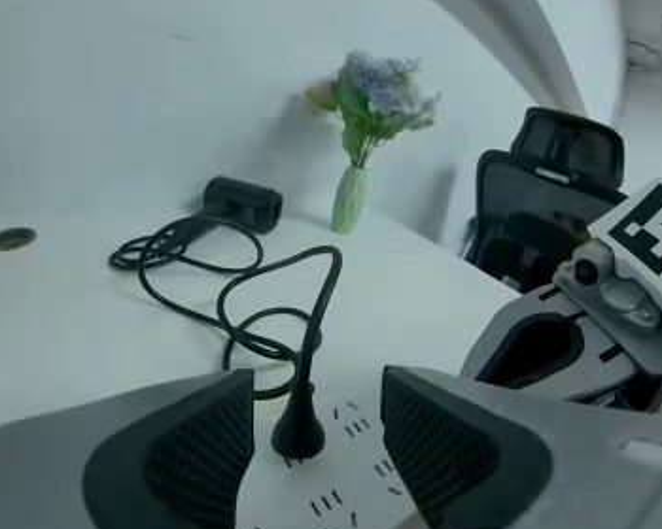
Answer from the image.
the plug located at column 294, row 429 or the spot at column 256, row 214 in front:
plug located at column 294, row 429
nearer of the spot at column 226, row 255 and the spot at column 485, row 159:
spot at column 226, row 255
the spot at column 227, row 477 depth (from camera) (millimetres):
88
